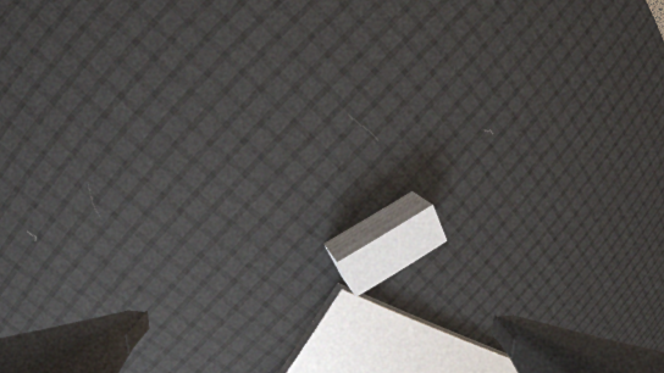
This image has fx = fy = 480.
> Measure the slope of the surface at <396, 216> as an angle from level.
90 degrees
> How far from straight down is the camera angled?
24 degrees
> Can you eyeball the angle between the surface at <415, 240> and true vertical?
90 degrees
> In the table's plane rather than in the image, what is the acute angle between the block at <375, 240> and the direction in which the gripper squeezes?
27 degrees
